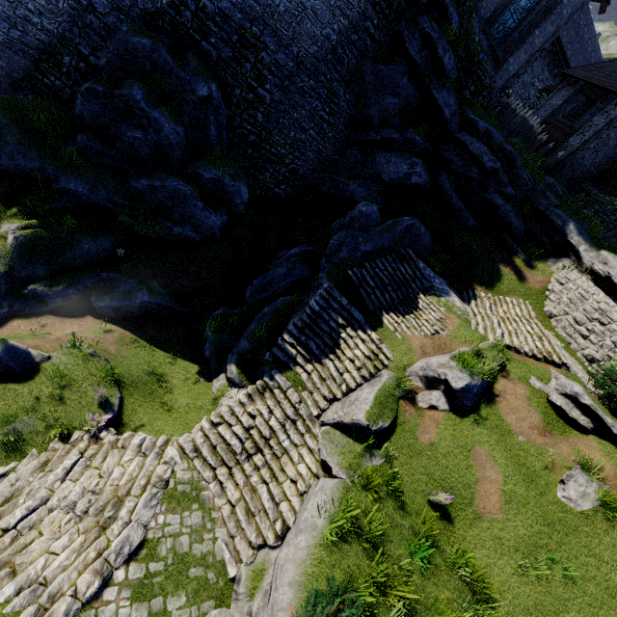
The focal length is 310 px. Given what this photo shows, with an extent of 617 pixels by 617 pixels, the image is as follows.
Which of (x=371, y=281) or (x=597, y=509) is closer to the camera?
(x=597, y=509)

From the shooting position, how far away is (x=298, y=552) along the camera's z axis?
6.78 m

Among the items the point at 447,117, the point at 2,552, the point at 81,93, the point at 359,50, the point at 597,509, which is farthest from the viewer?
the point at 447,117

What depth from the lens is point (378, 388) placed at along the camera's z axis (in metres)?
10.4

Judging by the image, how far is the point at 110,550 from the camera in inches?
256

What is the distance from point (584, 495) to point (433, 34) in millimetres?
19310

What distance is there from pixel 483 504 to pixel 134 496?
9.59 metres

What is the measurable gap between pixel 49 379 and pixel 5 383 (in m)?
1.02

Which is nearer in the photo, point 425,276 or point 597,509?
point 597,509

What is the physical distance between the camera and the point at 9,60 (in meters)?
13.3

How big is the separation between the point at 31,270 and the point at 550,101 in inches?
1296

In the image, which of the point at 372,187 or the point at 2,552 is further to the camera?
the point at 372,187

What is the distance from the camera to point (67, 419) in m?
8.77

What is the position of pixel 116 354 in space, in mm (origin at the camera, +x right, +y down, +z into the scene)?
(-7033, 1675, 11281)

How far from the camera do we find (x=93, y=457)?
27.0 ft

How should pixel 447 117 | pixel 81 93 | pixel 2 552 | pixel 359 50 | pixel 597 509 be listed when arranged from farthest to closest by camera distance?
pixel 447 117
pixel 359 50
pixel 81 93
pixel 597 509
pixel 2 552

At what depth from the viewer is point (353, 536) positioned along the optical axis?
7.23 metres

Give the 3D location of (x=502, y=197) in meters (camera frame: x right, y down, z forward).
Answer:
(10.80, -6.19, 17.16)

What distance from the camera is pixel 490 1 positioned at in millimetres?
15234

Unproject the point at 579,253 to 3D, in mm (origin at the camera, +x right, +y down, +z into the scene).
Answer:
(14391, -2940, 16359)

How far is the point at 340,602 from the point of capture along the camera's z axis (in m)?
6.06

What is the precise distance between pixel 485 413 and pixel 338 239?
988cm

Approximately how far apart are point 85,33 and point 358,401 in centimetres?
1863
